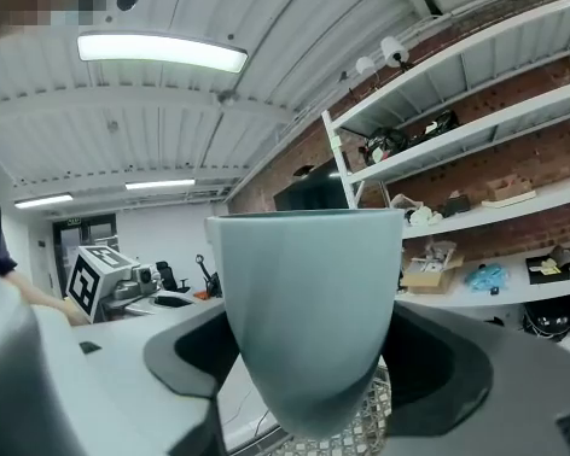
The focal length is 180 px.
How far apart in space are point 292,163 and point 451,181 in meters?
1.957

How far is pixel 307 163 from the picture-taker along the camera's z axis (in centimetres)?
224.6

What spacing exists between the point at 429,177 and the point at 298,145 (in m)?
1.701

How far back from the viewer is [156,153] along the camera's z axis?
2464mm

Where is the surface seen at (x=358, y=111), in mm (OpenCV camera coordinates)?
(442, -727, 939)

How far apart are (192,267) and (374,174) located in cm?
469.0

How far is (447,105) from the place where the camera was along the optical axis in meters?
0.851

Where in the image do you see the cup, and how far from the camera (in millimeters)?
[308,313], 68 millimeters

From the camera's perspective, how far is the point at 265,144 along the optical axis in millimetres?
3006

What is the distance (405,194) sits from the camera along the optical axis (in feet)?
4.360

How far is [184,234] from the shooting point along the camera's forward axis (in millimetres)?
4486

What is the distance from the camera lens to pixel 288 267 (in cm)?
6.5

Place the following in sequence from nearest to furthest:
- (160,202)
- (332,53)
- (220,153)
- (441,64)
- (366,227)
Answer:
(366,227) → (441,64) → (332,53) → (220,153) → (160,202)

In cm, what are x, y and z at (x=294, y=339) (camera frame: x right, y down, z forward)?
(0.3, 4.8, 7.2)

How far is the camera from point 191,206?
184.30 inches

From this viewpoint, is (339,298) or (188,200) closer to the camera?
(339,298)

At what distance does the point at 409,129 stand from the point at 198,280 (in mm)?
5085

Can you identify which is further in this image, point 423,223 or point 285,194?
point 285,194
